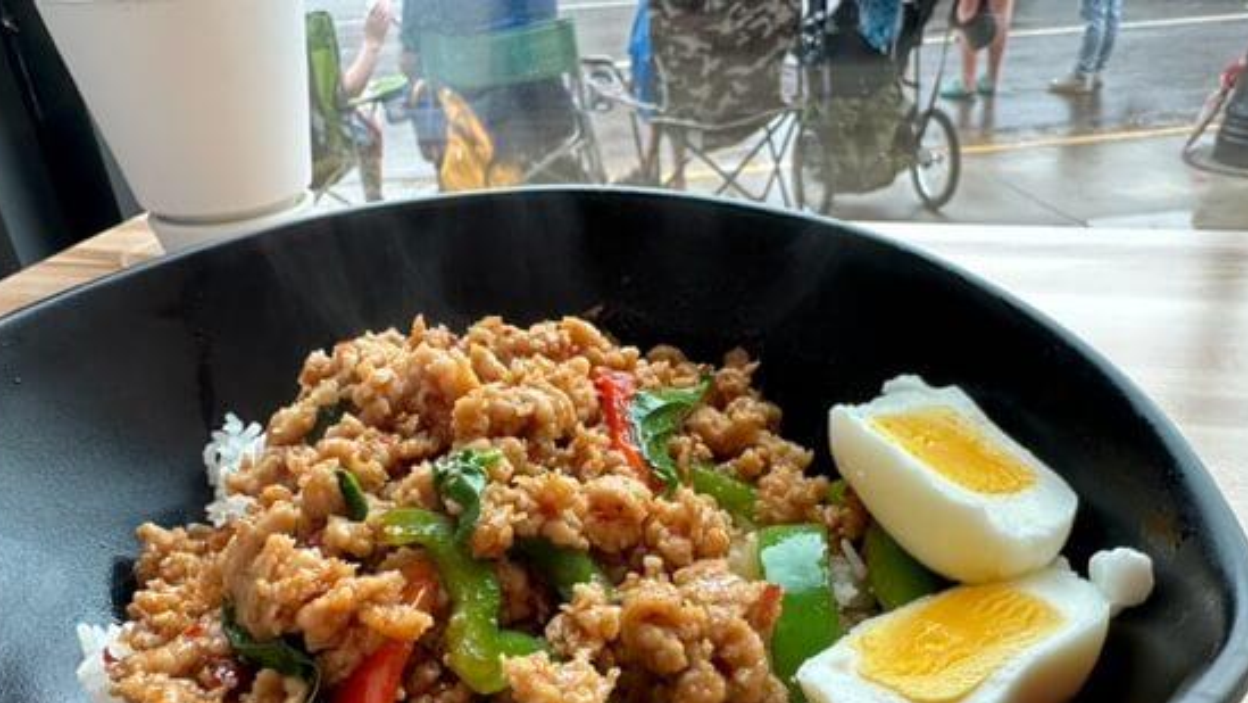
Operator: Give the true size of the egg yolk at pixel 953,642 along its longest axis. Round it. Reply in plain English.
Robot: In the real world, the longest dimension of the egg yolk at pixel 953,642 is about 0.03 m.
